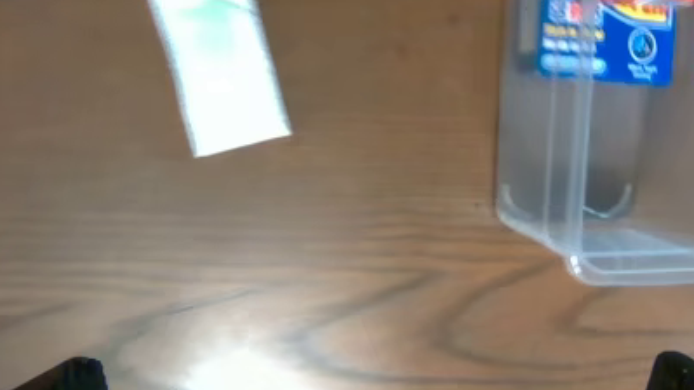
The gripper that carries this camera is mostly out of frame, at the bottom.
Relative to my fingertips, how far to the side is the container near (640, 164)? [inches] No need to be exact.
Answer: 8 right
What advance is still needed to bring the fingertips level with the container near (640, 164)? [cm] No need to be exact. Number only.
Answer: 29
